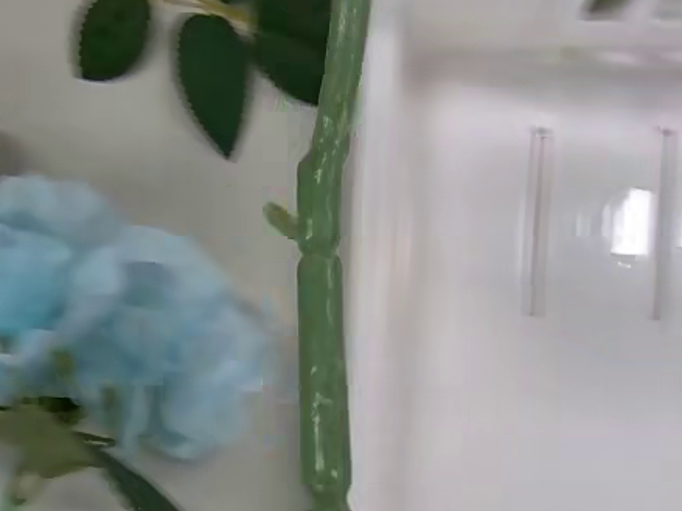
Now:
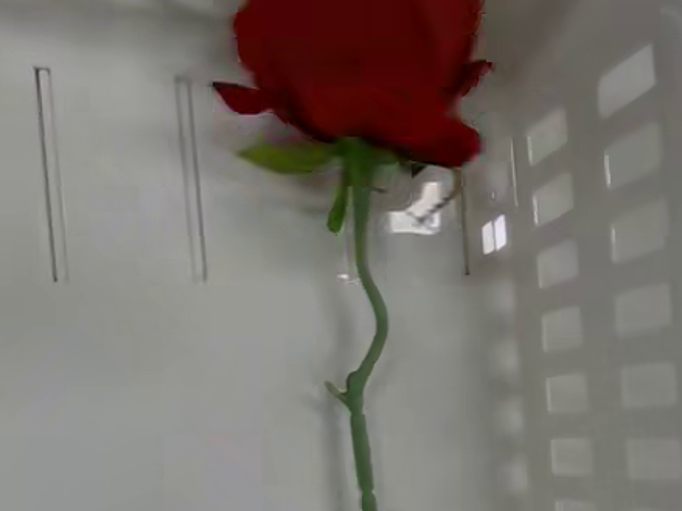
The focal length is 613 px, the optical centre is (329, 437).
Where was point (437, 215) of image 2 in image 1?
out of view
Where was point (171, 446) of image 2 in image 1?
[606, 470]
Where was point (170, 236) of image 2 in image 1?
[635, 279]
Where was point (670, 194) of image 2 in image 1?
out of view
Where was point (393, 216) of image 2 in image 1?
out of view
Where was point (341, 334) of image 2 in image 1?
out of view
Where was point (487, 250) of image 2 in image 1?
out of view
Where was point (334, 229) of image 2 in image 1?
out of view
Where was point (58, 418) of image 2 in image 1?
[512, 432]
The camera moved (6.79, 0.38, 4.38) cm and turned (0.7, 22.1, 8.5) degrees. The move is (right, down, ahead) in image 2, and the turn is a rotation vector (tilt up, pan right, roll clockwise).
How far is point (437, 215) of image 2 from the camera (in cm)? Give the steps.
Match in image 1: out of view, so can't triangulate
Estimated depth ~ 24.2 cm
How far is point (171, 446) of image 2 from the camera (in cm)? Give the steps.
Match in image 1: (606, 470)
Lens distortion: small
Without the rotation = (606, 470) rotated by (-0.7, -22.1, -8.5) degrees = (356, 453)
Shift in x = 356 - 171 = 185 px
Pixels from centre = 356 - 329 = 27 px
Depth = (focal length * move right - pixels from centre * move ahead) / shift = (613 * 6.79 - 27 * 4.38) / 185 = (4162.27 - 118.26) / 185 = 4044.01 / 185 = 21.9 cm
